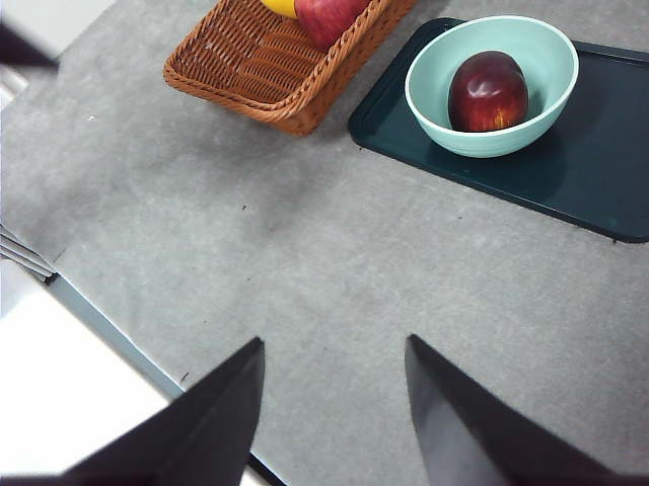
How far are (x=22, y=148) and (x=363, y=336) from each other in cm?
54.1

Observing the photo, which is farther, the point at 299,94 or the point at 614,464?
the point at 299,94

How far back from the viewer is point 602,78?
1.214 feet

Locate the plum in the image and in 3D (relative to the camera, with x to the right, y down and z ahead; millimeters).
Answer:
[487, 91], at (110, -107, 328)

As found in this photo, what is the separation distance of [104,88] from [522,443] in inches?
26.47

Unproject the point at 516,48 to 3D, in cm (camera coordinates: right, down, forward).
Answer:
(14.4, -15.2, 36.0)

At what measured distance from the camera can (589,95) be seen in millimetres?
367

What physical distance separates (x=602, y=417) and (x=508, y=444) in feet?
0.79

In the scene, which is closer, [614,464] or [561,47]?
[614,464]

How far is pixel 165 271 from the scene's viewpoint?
422 millimetres

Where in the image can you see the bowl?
[436,115]

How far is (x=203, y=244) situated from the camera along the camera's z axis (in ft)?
1.39

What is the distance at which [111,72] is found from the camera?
2.041 feet

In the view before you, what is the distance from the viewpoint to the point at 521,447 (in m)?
0.07

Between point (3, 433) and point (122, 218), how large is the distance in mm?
219

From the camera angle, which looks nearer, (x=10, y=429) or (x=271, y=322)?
(x=271, y=322)

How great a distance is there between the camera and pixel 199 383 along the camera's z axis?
0.10 m

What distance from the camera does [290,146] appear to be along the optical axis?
44.8 centimetres

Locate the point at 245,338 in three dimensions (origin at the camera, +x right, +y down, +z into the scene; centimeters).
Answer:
(-6.9, 7.7, 36.2)
